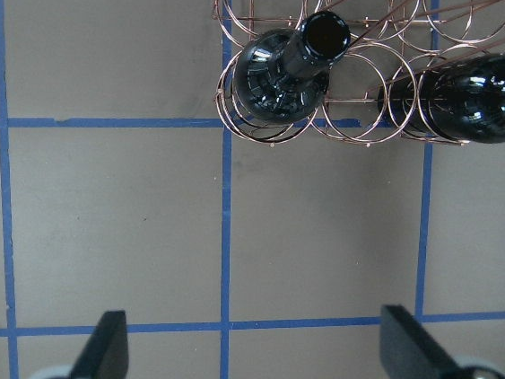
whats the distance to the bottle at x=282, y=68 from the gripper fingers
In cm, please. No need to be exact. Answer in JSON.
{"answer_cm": 16}
